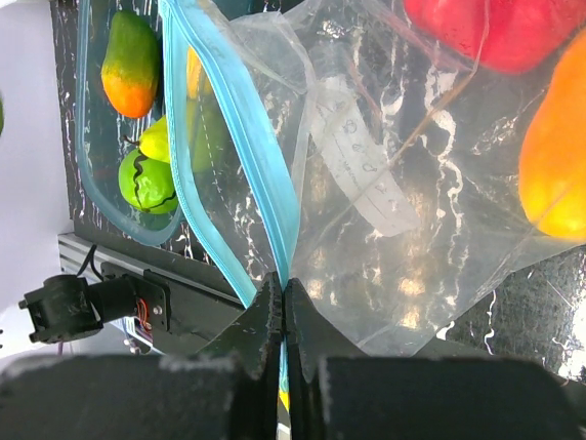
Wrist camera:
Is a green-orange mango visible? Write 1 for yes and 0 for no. 1
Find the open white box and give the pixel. Not visible.
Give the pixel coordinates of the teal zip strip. [250, 138]
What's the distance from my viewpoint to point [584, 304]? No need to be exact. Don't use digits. Twenty-six centimetres.
